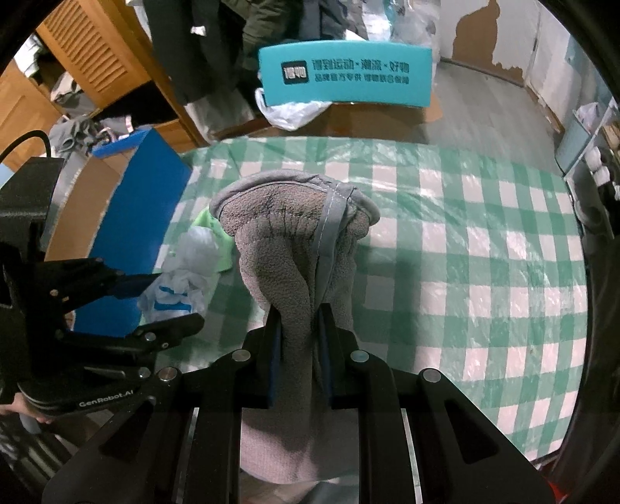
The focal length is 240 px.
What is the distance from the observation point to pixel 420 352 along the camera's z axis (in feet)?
0.668

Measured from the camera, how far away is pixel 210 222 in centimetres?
28.5

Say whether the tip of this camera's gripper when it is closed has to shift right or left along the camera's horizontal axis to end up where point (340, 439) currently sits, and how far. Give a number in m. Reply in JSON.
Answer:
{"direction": "right", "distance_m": 0.021}

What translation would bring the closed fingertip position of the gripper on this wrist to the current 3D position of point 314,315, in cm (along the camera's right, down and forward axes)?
(0.6, -0.6, -1.7)

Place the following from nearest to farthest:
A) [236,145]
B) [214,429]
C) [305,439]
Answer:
1. [214,429]
2. [305,439]
3. [236,145]

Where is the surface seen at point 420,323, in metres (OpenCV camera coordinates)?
(0.123, 0.075, 0.215)

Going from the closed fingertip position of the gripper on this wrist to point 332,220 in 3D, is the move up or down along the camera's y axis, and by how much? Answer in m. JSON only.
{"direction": "up", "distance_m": 0.050}

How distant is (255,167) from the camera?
0.312 m

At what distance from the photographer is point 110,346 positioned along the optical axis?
3.63 inches

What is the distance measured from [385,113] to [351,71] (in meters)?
0.126

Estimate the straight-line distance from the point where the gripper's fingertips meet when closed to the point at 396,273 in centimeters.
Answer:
15.0

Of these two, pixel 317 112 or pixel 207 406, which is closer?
pixel 207 406

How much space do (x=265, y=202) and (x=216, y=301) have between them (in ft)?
0.622

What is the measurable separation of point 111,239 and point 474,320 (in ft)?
1.377

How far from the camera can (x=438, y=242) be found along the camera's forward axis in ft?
0.778

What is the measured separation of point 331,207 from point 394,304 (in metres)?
0.167

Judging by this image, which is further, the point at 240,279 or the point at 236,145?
the point at 236,145

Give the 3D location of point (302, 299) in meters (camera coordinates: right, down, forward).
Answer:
(0.001, 0.022, 0.106)

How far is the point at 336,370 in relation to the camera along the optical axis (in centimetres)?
7.3

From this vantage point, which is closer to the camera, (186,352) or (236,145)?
(186,352)

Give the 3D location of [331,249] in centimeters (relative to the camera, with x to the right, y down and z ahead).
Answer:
(1.5, -0.1, 11.2)

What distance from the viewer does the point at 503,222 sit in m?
0.216

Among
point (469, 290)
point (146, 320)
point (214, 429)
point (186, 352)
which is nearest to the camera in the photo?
point (214, 429)

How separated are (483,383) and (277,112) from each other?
1.865 feet

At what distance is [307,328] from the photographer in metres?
0.108

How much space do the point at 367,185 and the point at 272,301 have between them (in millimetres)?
216

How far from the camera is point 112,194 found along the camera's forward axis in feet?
0.690
